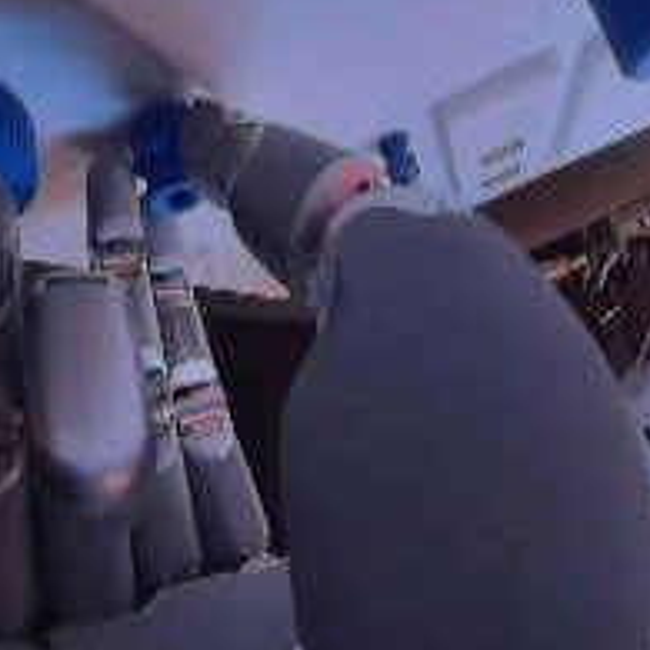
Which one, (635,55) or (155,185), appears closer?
(635,55)

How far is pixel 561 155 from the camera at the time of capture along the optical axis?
256 mm

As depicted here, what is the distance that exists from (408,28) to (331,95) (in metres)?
0.03

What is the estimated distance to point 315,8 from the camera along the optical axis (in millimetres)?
94

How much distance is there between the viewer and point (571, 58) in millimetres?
155

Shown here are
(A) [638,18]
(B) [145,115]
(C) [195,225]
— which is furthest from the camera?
(C) [195,225]

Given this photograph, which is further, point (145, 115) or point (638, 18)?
point (145, 115)

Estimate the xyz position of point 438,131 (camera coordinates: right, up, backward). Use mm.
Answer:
(50, 66, -185)

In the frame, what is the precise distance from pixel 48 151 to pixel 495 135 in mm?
179

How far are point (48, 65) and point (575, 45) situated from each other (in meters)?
0.18

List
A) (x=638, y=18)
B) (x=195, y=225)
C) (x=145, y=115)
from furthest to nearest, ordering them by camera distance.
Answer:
(x=195, y=225) > (x=145, y=115) > (x=638, y=18)

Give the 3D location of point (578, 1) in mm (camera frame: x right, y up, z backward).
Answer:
(86, 84, -122)

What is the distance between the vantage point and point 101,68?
0.09m

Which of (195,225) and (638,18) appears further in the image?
(195,225)

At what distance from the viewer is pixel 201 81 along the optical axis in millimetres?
109

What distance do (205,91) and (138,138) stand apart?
0.070 ft

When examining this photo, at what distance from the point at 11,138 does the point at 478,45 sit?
13.7cm

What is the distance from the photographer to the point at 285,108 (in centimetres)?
13.5

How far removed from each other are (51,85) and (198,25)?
3.8 centimetres

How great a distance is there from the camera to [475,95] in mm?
161

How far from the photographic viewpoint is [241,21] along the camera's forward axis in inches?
3.60

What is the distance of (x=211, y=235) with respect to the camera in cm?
20.4

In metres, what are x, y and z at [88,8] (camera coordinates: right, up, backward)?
(-0.045, 0.050, -0.071)
